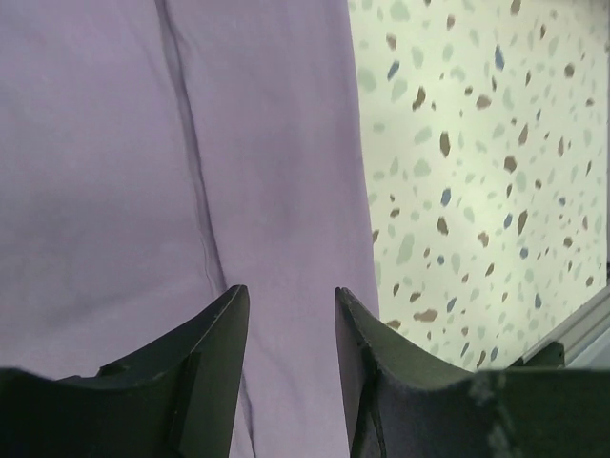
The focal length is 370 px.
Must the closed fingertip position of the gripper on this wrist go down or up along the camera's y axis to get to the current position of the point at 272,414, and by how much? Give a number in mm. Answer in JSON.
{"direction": "down", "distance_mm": 107}

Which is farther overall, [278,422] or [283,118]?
[278,422]

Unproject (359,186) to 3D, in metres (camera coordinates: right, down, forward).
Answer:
(0.036, -0.034, 0.277)

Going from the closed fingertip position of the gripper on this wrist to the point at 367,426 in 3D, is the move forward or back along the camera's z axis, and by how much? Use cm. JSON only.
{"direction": "back", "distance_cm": 7.7}

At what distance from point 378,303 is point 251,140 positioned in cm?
16.6

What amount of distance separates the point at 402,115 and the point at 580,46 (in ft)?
0.898

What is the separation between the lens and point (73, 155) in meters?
0.184

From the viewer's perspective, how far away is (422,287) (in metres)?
0.329

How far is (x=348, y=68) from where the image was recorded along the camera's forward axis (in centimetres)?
25.7

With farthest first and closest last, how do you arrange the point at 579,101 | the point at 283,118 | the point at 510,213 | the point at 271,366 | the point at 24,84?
the point at 579,101, the point at 510,213, the point at 271,366, the point at 283,118, the point at 24,84

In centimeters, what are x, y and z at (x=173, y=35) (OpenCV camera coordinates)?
(-7.4, -10.6, 19.9)

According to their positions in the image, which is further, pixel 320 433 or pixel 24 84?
pixel 320 433

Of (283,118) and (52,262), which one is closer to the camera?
(52,262)

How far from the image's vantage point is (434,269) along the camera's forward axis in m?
0.333

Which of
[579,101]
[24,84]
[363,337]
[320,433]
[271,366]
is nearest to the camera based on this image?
[363,337]

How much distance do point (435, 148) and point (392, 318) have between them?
14.7 cm

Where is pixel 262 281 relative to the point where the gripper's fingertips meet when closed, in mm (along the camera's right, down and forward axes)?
(-24, 9, 99)

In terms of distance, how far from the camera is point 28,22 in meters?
0.168

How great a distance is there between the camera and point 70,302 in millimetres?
193

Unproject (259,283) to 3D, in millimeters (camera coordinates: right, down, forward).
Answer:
(-34, 34, 247)

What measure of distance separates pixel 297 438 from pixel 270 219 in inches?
6.70

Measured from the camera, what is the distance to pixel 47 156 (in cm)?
17.9

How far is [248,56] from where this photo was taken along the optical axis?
0.221m

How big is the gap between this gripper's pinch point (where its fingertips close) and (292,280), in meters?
0.111

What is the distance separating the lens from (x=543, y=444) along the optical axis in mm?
30

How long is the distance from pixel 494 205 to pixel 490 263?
0.059 m

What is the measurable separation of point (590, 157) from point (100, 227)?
0.525 metres
